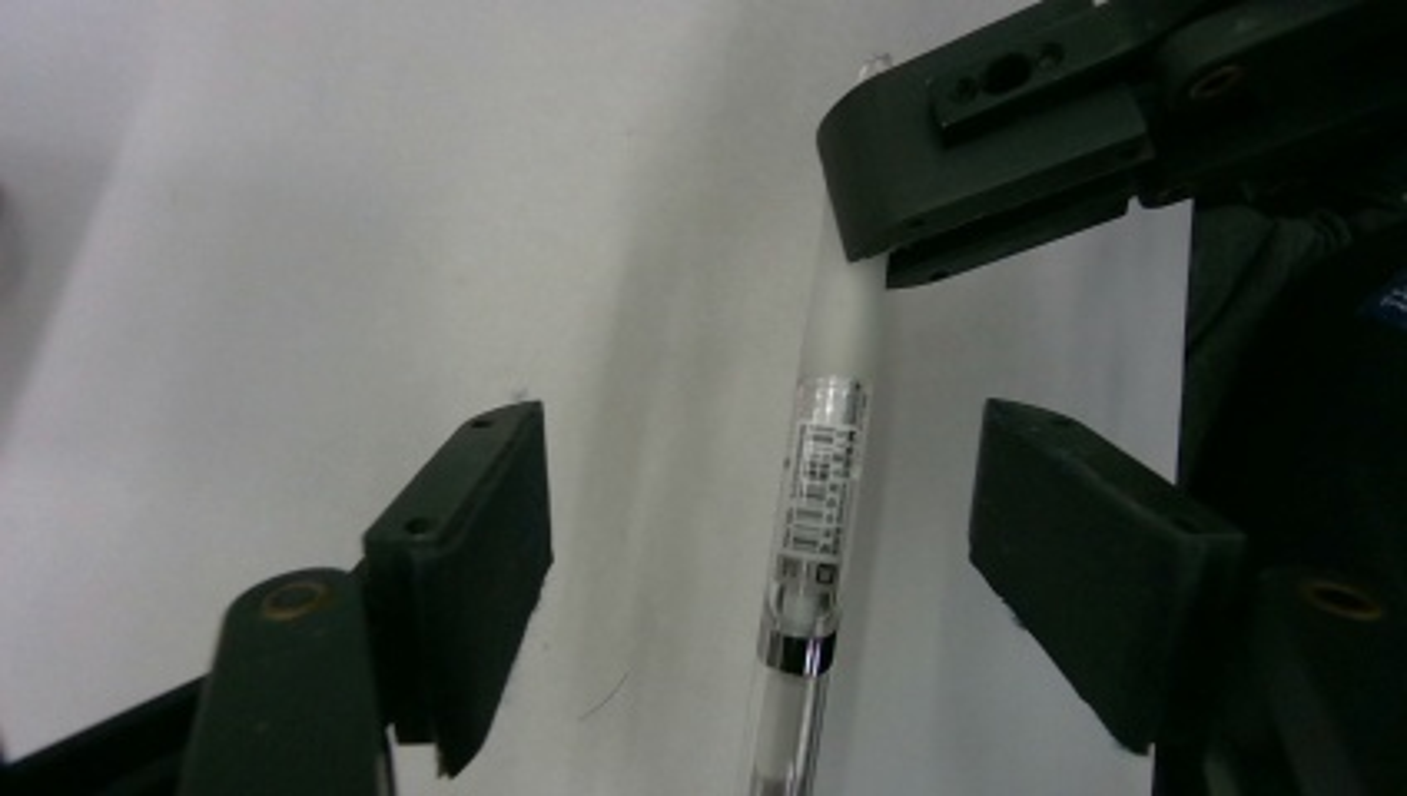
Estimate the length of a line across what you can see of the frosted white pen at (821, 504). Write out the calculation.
Physical span ≈ 1.0 cm
Edges: (782, 499), (854, 510)
Span in pixels = √((854 - 782)² + (510 - 499)²) = 73 px
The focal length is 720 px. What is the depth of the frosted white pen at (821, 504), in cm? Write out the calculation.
Distance from the camera = focal length × physical span / span in pixels = 720 × 1.0 / 73 = 9.9 cm
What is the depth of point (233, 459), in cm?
17.0
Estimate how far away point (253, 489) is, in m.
0.168
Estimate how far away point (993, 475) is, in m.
0.098
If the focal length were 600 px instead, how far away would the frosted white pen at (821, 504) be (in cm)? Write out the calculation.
Distance from the camera = focal length × physical span / span in pixels = 600 × 1.0 / 73 = 8.2 cm
